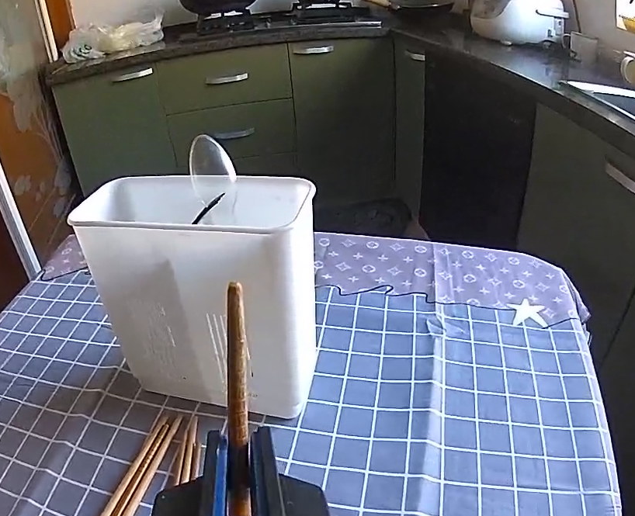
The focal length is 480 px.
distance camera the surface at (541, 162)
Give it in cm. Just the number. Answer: 97.3
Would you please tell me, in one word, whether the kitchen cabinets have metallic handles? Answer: Yes
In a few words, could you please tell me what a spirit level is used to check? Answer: Whether a surface is level or plumb
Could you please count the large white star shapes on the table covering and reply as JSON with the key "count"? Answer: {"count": 1}
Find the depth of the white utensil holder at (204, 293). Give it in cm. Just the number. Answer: 26.9
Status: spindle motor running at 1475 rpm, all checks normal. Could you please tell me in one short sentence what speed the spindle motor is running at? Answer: The spindle motor is running at 1475 rpm.
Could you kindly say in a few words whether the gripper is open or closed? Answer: Closed on a wooden stick
